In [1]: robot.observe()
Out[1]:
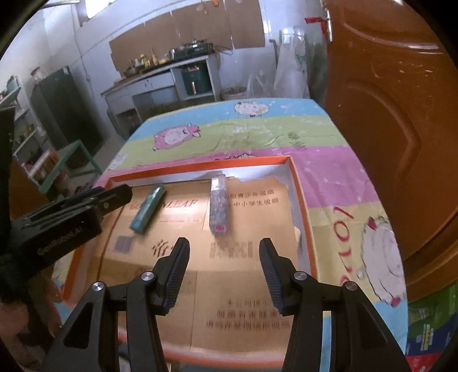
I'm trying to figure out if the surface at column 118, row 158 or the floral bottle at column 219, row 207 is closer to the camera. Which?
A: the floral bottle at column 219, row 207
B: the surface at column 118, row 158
A
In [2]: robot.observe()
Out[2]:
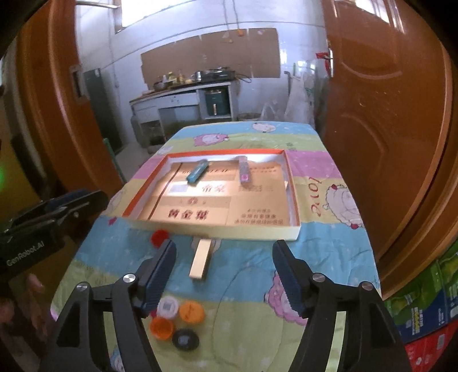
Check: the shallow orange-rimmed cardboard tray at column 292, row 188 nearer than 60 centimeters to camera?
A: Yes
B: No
A
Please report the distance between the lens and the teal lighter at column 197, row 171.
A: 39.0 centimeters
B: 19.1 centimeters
A
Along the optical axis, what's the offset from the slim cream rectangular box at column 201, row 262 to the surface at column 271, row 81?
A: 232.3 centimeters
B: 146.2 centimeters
B
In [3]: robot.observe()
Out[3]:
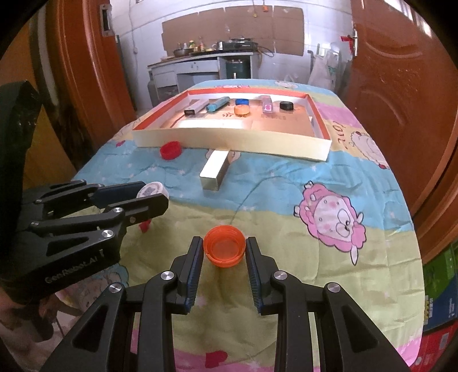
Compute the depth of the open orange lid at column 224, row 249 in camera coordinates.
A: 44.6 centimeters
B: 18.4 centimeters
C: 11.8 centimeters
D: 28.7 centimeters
C
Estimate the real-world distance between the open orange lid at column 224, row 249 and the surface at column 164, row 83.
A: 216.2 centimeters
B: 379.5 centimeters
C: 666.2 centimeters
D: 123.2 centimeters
A
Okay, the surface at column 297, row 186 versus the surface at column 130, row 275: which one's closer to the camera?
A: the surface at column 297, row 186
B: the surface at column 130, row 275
B
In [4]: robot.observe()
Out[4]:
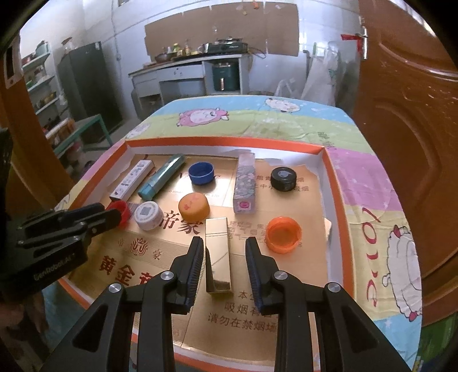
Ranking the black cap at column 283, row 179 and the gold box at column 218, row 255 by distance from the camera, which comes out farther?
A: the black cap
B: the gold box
A
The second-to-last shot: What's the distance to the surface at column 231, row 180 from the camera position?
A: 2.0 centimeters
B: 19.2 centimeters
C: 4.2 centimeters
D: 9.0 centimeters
B
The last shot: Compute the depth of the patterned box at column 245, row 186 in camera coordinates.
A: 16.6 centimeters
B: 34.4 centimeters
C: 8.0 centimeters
A
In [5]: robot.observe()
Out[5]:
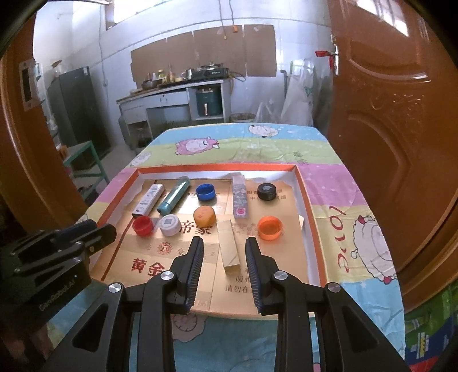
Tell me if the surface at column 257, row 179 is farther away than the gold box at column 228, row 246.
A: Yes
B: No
A
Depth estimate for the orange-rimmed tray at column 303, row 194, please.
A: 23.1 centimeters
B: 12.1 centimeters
A
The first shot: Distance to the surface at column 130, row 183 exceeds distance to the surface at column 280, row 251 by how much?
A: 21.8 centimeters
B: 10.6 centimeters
B
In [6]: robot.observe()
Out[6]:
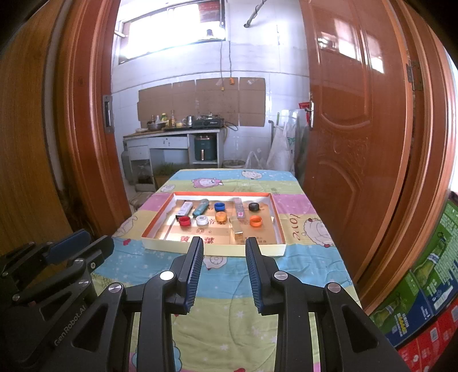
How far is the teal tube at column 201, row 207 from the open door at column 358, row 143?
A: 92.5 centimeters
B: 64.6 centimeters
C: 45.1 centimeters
B
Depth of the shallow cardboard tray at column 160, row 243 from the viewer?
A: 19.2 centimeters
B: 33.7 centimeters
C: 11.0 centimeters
B
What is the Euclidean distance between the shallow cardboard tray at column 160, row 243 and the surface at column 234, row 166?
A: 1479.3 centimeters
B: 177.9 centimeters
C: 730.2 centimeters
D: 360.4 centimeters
B
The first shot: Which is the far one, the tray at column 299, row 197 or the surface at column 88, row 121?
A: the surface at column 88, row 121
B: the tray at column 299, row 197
A
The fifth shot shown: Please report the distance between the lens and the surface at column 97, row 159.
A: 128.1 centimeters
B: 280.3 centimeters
A
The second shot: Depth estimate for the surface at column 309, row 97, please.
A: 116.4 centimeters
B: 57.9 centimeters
A
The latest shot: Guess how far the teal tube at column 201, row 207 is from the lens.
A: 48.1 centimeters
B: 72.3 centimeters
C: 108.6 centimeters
A
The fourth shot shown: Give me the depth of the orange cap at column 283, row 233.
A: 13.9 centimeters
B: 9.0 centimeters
A
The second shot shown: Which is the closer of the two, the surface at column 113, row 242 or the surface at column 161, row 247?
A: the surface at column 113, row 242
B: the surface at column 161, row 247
B
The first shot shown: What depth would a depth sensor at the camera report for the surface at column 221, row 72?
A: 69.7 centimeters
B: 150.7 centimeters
B
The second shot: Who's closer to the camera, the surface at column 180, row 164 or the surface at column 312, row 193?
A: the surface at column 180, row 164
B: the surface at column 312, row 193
B
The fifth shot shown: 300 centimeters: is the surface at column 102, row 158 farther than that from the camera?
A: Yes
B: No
B
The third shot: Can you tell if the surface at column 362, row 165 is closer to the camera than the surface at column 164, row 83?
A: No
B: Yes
B
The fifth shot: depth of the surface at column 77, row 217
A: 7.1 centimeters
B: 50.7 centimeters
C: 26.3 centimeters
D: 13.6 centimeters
C
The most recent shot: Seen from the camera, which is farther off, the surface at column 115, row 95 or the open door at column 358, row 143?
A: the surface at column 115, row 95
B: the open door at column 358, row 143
A
